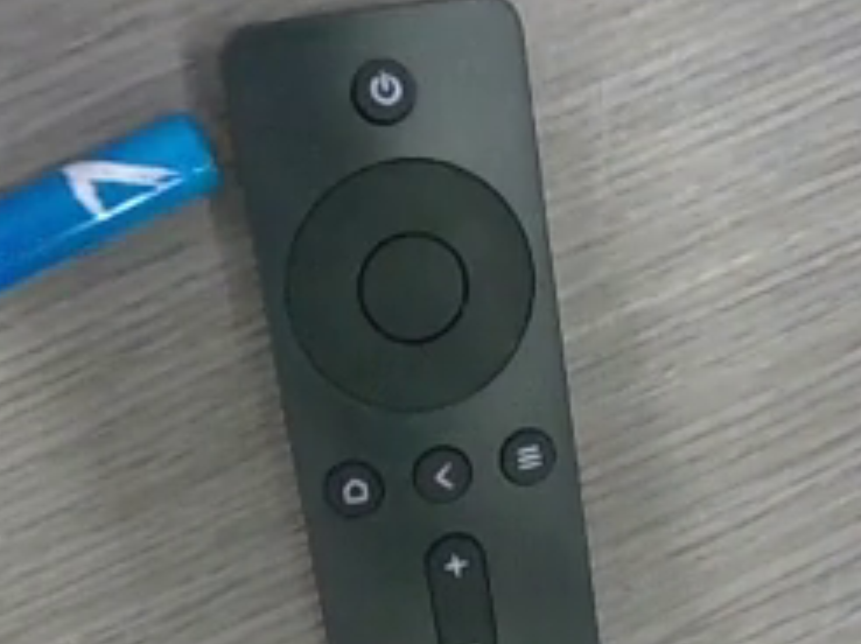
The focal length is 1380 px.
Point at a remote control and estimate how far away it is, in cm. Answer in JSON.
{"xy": [386, 127], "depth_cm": 17.1}
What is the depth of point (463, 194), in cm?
17.4
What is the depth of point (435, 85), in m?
0.17
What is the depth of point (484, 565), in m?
0.19
